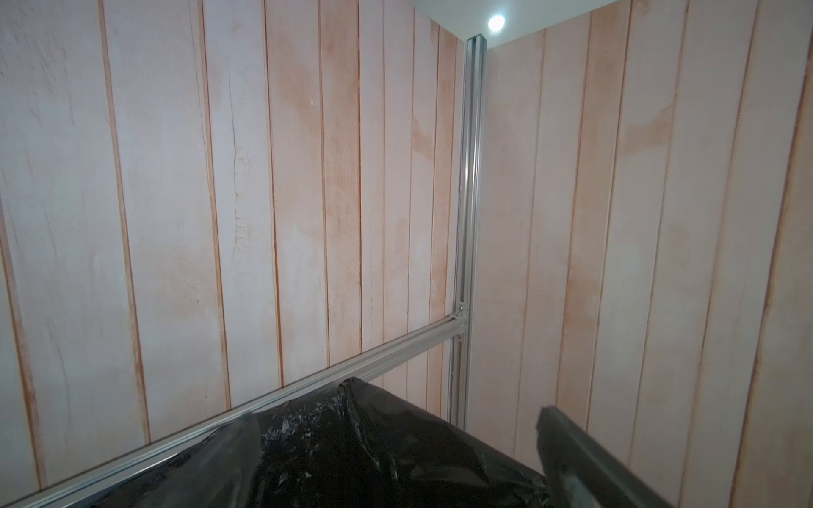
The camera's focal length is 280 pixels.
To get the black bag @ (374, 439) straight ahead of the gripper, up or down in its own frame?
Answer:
down
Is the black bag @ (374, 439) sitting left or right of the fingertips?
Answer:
left
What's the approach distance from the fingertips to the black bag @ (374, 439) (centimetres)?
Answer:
14.5 centimetres
